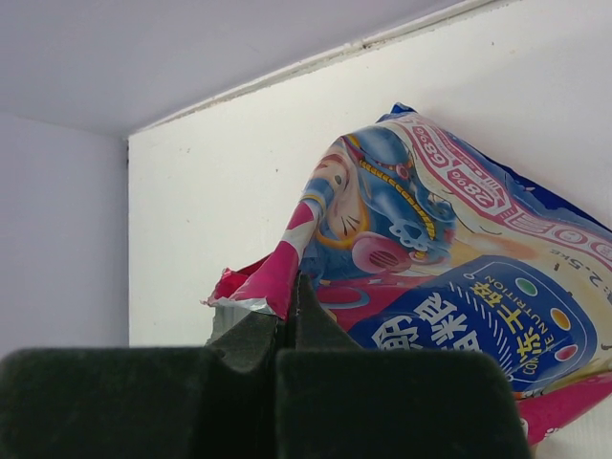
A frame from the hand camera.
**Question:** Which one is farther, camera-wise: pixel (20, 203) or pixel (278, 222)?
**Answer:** pixel (20, 203)

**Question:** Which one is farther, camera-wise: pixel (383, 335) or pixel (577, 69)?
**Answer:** pixel (577, 69)

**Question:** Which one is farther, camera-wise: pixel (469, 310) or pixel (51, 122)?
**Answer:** pixel (51, 122)

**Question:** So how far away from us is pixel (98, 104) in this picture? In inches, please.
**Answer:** roughly 27.2in

